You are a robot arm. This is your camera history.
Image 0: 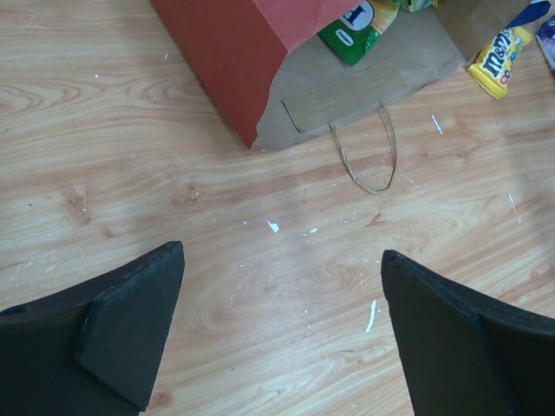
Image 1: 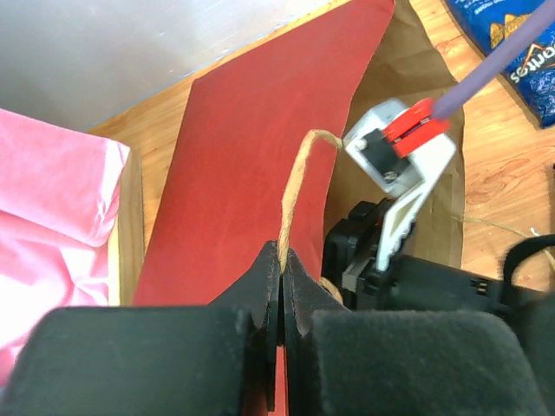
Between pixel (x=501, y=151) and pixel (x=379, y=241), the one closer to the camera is pixel (x=379, y=241).
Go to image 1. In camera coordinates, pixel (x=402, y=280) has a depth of 18.3 cm.
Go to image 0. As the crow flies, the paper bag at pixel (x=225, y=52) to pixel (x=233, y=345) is 23.8 cm.
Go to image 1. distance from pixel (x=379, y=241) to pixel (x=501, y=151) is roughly 30.4 cm
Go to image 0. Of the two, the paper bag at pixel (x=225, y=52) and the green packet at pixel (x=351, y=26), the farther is the green packet.
